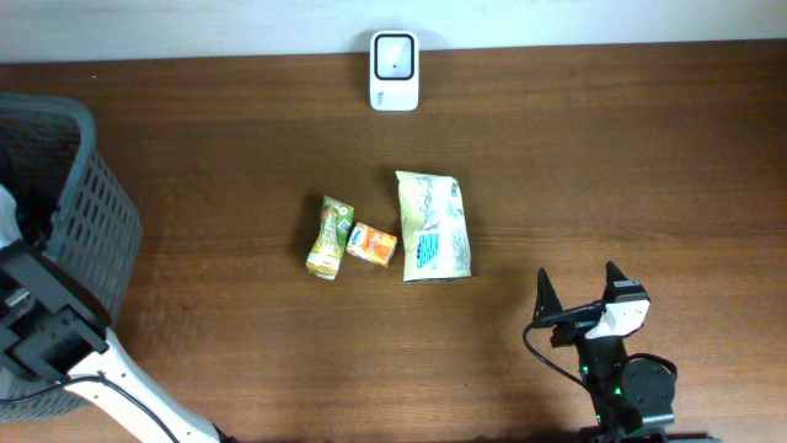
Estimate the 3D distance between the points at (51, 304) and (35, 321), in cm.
2.7
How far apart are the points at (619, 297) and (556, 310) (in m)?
0.13
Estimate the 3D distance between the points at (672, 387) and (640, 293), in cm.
15.5
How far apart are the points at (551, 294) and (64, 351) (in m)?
0.56
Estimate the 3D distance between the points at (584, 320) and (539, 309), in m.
0.07
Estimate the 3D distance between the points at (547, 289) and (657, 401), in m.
0.19
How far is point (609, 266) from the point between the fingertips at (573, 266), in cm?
4.8
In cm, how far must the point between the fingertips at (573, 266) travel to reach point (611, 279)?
5.6
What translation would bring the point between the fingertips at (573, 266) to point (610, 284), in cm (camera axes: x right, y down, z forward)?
5.1, 2.5, 0.1
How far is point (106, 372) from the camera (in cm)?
59.0
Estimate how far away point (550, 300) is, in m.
0.71
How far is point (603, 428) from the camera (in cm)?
70.4
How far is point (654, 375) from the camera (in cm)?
60.2
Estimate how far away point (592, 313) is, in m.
0.70
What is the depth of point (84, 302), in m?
0.56
